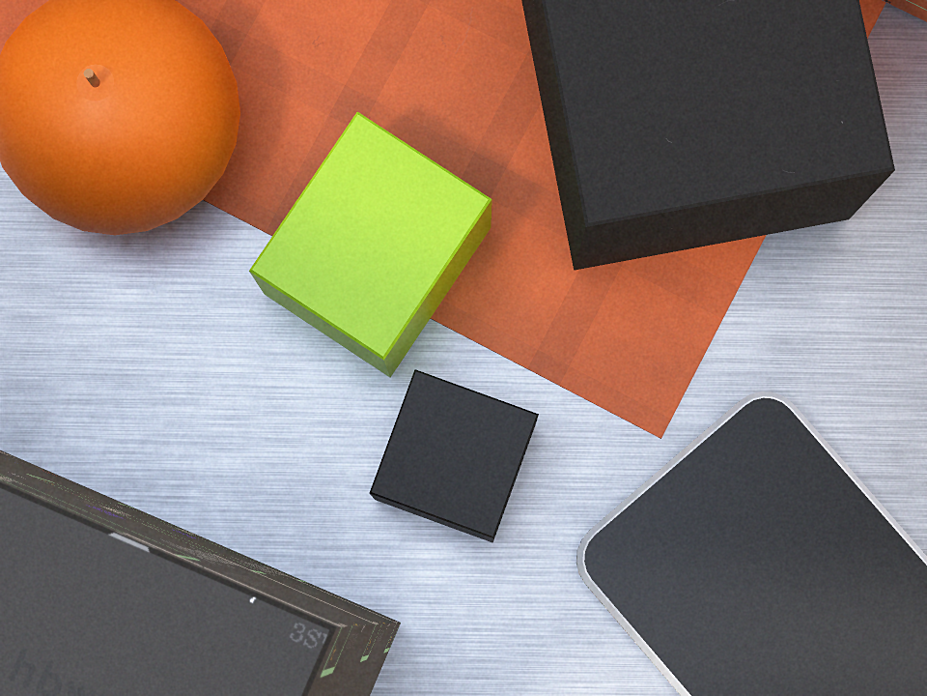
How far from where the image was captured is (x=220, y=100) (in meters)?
0.595

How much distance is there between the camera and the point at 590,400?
631mm

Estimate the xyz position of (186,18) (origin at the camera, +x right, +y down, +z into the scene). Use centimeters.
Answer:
(-7.4, -8.8, 59.7)

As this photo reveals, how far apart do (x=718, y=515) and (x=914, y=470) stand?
0.192 feet

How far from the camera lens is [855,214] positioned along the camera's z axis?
0.638 metres

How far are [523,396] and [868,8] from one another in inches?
5.93

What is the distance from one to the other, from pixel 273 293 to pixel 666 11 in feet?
0.433

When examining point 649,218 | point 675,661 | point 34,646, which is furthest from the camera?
point 675,661

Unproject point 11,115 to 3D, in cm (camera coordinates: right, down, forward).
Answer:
(-11.9, -6.1, 58.6)

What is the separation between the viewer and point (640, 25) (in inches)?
22.42

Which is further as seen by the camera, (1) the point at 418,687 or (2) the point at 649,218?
(1) the point at 418,687

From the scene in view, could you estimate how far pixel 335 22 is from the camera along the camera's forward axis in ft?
2.114

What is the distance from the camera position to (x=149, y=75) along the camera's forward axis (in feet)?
1.905

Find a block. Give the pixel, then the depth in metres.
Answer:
(453, 455), 0.595 metres

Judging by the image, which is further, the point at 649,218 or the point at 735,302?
the point at 735,302

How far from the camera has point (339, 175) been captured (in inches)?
23.35

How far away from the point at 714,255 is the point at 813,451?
2.47 inches

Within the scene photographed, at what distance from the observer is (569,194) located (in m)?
0.599
